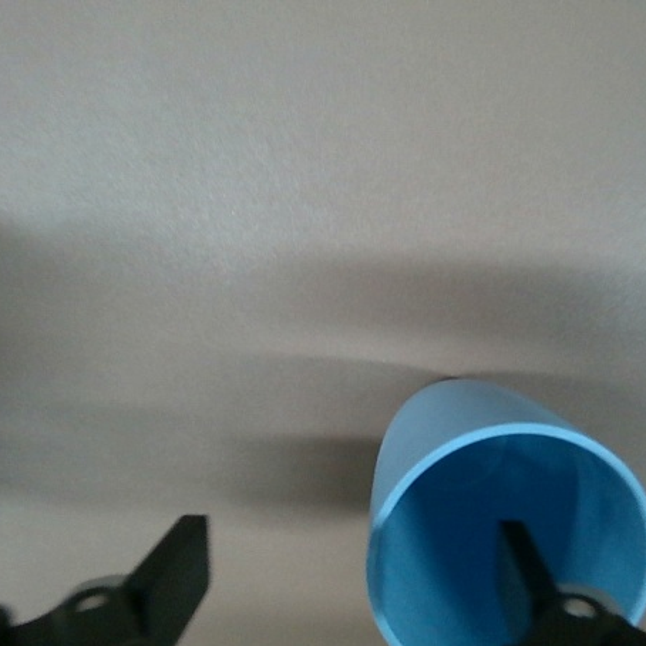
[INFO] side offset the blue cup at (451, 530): 3.7 centimeters right.
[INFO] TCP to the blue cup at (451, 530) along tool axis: 6.3 centimeters.
